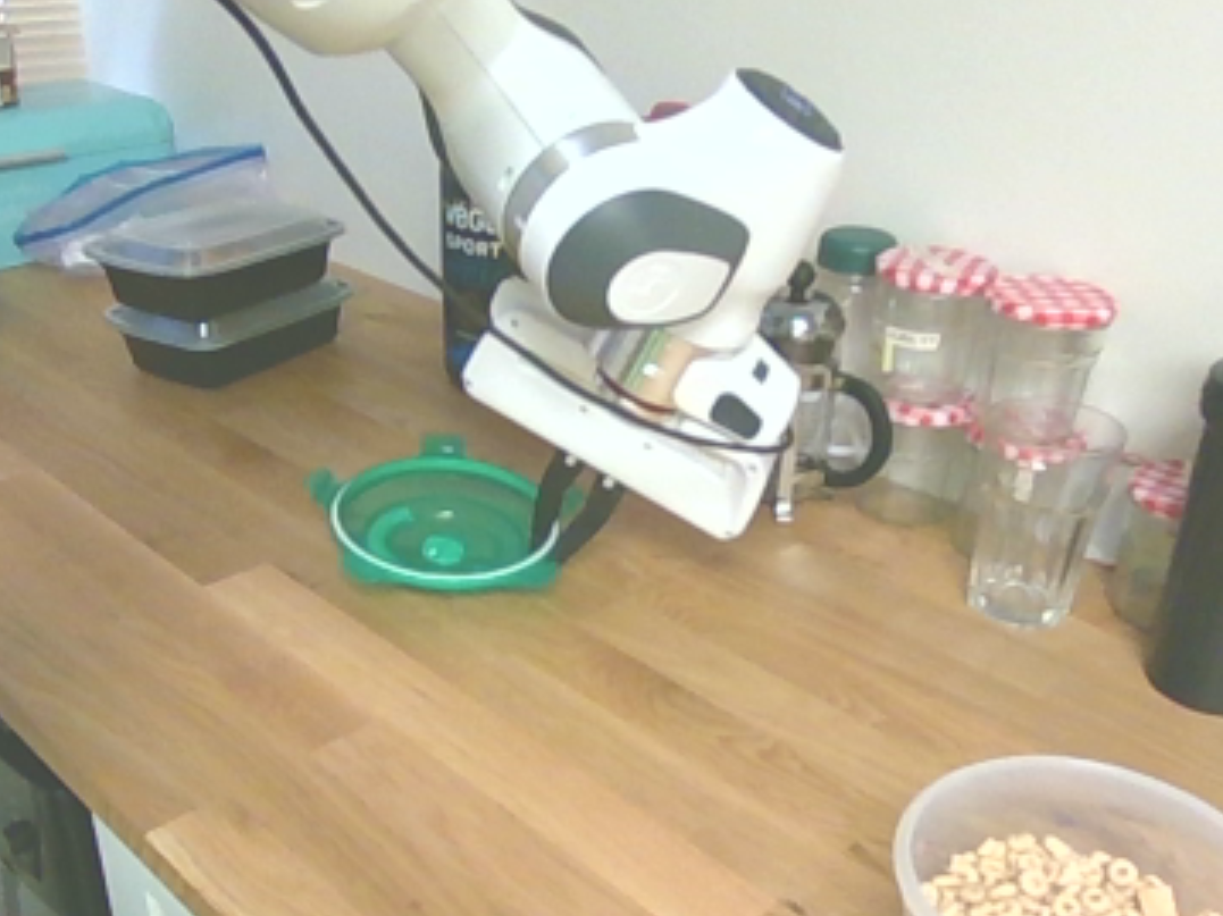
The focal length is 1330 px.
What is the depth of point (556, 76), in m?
0.664
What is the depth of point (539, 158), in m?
0.641
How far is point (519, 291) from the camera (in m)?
0.794
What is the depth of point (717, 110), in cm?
65.0
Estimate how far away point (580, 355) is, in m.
0.785
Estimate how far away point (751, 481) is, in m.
0.781
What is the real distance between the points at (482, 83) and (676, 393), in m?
0.196
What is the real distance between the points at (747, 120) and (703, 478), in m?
0.222
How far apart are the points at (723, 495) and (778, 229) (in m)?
0.175
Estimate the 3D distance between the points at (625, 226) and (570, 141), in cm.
5.4
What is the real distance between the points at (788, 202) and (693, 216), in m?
0.066
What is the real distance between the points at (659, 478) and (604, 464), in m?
0.036
